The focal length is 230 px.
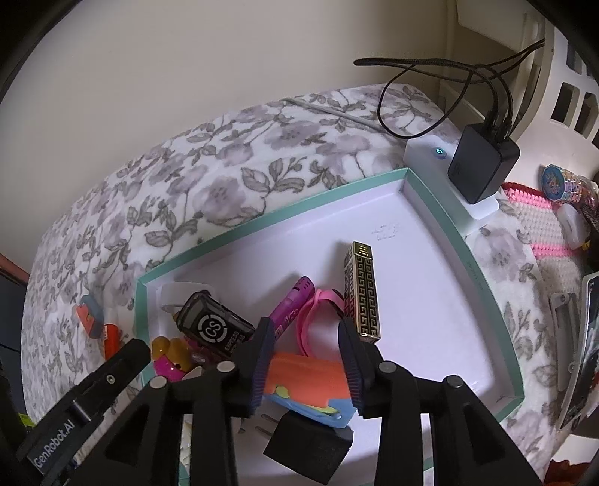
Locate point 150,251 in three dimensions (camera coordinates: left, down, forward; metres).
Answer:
(0.190, -0.015, 0.241)

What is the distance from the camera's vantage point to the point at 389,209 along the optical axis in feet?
0.67

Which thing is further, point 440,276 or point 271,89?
point 271,89

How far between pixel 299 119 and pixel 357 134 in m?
0.09

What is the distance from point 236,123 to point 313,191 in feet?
0.70

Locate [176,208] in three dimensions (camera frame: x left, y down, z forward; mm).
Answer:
(164, -72, 260)

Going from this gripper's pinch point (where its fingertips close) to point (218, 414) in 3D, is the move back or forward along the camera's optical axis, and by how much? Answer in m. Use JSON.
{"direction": "back", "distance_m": 0.074}

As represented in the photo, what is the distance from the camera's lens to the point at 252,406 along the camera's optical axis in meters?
0.07

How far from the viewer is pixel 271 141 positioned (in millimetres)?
277

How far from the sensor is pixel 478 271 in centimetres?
14.2

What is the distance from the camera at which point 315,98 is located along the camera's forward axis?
31.3 centimetres

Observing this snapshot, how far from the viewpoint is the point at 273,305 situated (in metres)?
0.19

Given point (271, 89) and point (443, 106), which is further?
point (443, 106)

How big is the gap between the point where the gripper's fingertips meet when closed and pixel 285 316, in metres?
0.03

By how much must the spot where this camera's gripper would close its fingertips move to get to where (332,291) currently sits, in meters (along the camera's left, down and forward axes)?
(-0.020, -0.016, 0.036)

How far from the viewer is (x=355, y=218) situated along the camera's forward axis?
206 mm

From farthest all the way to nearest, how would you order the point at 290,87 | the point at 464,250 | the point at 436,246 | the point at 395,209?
the point at 290,87
the point at 395,209
the point at 436,246
the point at 464,250

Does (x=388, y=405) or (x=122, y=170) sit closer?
(x=388, y=405)

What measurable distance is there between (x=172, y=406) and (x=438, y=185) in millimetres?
251

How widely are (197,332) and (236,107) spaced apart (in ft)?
1.27

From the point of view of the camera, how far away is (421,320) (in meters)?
0.16

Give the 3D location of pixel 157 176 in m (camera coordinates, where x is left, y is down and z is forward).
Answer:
(0.243, -0.145, 0.306)

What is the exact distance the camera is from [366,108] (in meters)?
0.28

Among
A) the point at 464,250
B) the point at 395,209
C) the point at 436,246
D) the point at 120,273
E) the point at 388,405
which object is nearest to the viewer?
the point at 388,405

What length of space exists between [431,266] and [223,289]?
7.31 inches

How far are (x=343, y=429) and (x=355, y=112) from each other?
0.37m

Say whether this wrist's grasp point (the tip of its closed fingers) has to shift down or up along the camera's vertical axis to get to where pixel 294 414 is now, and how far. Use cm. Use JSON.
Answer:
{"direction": "down", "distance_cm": 6.8}
